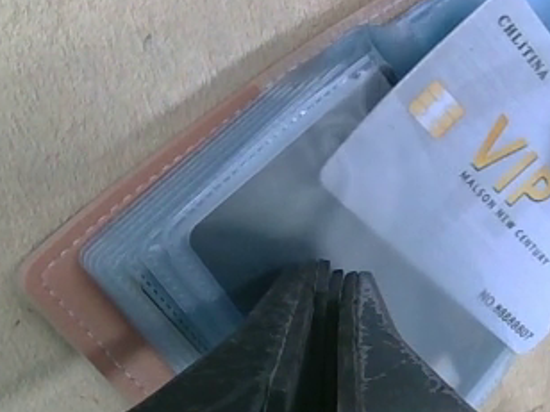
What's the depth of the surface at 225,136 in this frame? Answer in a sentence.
The surface at 225,136 sits 151 millimeters from the camera.

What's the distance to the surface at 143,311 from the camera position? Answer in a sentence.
From where the picture was taken, the surface at 143,311 is about 144 millimeters away.

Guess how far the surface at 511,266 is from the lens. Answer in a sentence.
The distance between the lens and the surface at 511,266 is 177 millimeters.

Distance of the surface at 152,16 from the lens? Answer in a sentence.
From where the picture was taken, the surface at 152,16 is about 145 millimeters away.

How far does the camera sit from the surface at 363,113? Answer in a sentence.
The surface at 363,113 has a depth from the camera of 149 millimeters.

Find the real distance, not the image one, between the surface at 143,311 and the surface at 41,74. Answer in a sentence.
The actual distance between the surface at 143,311 and the surface at 41,74 is close to 46 millimeters.

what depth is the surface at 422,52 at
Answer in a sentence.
In camera coordinates, the surface at 422,52 has a depth of 155 millimeters.

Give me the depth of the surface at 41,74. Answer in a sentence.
The camera's distance to the surface at 41,74 comes out to 139 millimeters.

